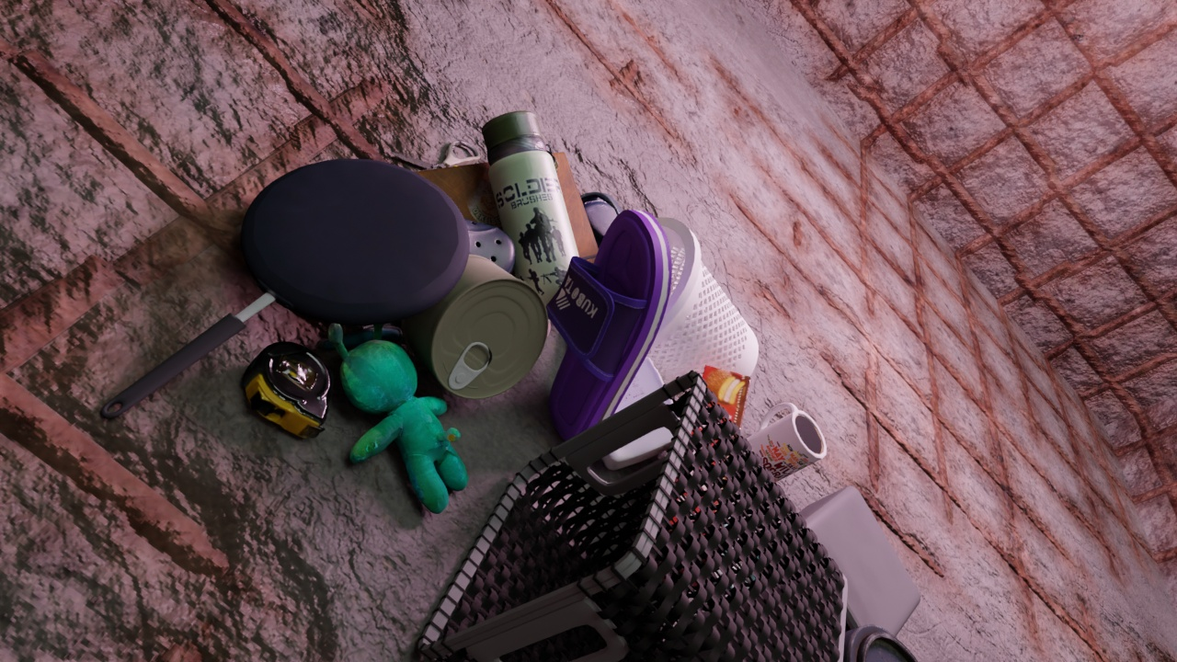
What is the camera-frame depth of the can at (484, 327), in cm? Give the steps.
Opposite edges: (530, 286), (436, 381)
Actual size across the line of sight ≈ 13.2 cm
Apparent size = √((530 - 436)² + (381 - 286)²) = 134 px
Focal length ≈ 840 px
Depth = focal length · actual size / apparent size = 840 · 13.2 / 134 = 82.7 cm
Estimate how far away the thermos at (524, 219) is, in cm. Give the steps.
Opposite edges: (500, 115), (549, 301)
Actual size across the line of sight ≈ 21.6 cm
Apparent size = √((549 - 500)² + (301 - 115)²) = 192 px
Depth = focal length · actual size / apparent size = 840 · 21.6 / 192 = 94.5 cm
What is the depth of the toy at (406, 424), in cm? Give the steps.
Opposite edges: (332, 324), (443, 510)
Actual size across the line of sight ≈ 19.8 cm
Apparent size = √((443 - 332)² + (510 - 324)²) = 217 px
Depth = focal length · actual size / apparent size = 840 · 19.8 / 217 = 76.6 cm
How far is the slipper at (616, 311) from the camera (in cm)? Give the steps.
Opposite edges: (657, 220), (551, 416)
Actual size across the line of sight ≈ 22.8 cm
Apparent size = √((657 - 551)² + (416 - 220)²) = 223 px
Depth = focal length · actual size / apparent size = 840 · 22.8 / 223 = 85.9 cm
